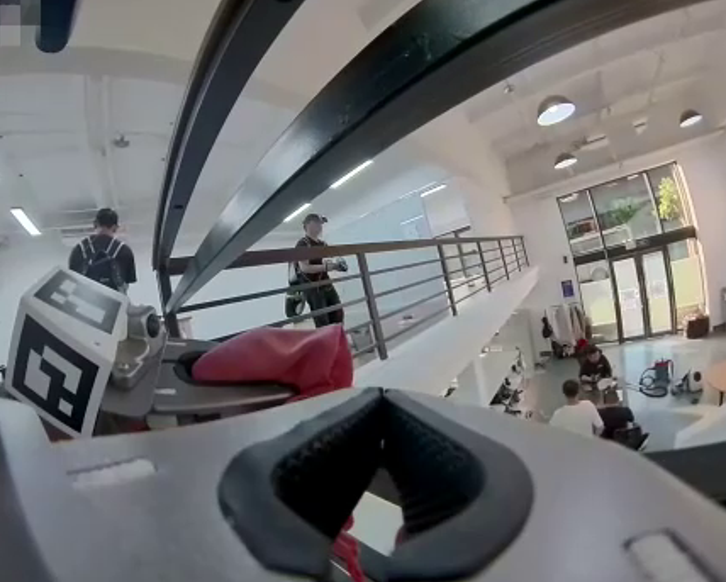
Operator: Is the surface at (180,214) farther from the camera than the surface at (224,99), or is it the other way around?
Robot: The surface at (180,214).
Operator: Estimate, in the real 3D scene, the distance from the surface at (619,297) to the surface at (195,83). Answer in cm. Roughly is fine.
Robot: About 794 cm.
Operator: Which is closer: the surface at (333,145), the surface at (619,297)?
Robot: The surface at (333,145).
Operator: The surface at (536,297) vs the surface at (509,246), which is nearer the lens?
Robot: The surface at (509,246).
